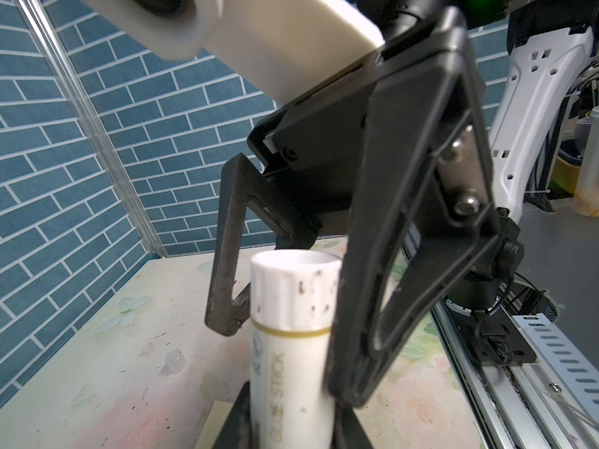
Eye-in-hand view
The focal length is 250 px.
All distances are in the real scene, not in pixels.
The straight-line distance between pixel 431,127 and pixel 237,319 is 4.0 in.
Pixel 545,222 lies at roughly 21.6 in from the camera.
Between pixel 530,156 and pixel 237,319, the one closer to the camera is pixel 237,319.
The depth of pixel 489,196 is 3.3 in.
